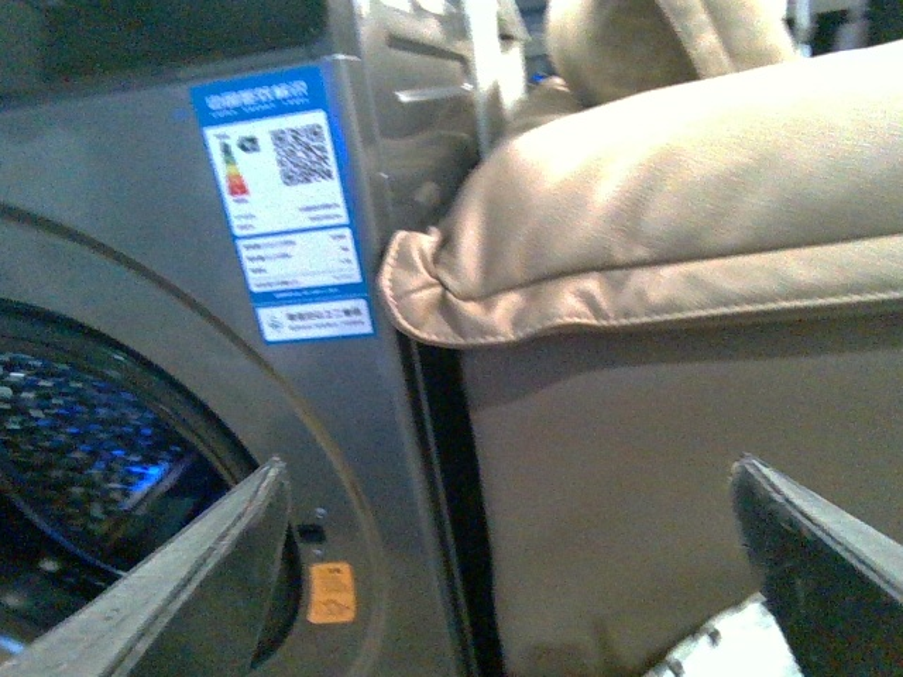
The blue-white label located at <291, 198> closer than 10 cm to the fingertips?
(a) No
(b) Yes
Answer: (a)
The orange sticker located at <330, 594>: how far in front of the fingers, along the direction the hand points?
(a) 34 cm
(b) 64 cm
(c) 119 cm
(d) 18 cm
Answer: (d)
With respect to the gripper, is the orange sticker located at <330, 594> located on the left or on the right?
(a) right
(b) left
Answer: (b)
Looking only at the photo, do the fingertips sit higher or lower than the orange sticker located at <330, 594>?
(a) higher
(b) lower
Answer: (a)
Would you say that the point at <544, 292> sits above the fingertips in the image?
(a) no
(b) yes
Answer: (b)
